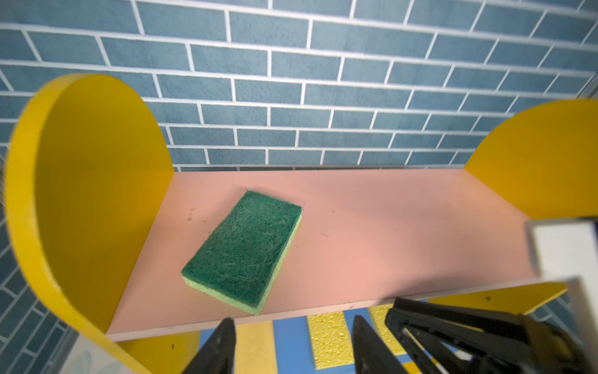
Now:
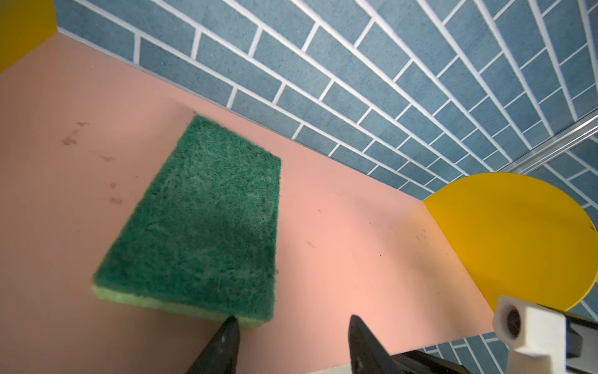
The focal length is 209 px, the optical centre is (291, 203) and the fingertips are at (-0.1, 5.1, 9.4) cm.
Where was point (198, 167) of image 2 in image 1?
[239, 220]
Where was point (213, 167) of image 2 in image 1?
[247, 219]
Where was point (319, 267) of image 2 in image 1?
[332, 248]
